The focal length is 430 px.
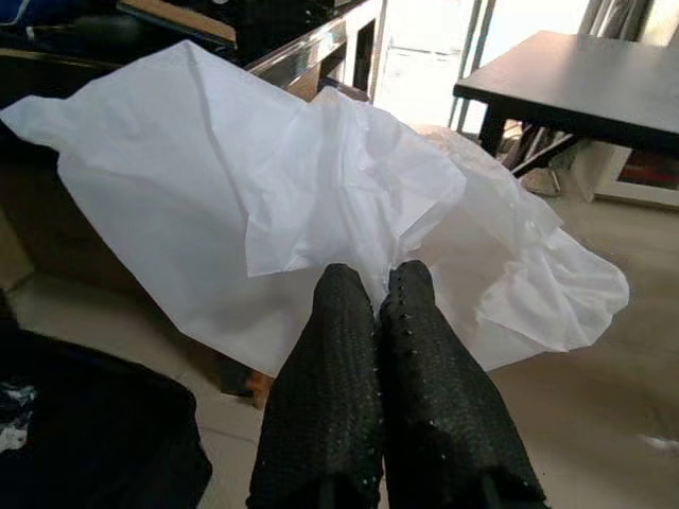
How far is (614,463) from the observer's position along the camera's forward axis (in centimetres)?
83.4

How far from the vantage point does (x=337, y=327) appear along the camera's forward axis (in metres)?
0.067

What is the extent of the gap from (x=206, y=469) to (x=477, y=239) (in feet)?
2.502

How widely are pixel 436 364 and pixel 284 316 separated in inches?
2.43

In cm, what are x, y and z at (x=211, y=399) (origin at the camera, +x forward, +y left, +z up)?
(86.9, 25.8, -29.8)

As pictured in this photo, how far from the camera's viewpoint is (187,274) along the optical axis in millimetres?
123

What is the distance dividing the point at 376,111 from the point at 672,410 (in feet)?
3.722

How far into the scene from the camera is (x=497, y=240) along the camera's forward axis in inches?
4.89

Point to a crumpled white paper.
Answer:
(265, 191)

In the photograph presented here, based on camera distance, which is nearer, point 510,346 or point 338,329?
point 338,329

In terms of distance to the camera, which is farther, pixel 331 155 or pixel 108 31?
pixel 108 31

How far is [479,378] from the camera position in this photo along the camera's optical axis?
63 millimetres

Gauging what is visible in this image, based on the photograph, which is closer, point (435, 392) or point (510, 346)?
point (435, 392)

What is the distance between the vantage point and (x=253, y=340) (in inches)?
5.03

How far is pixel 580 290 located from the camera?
0.433ft

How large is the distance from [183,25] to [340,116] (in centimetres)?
59.7

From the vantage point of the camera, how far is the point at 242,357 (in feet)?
0.445

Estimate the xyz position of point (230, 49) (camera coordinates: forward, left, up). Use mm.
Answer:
(618, 157, 295)
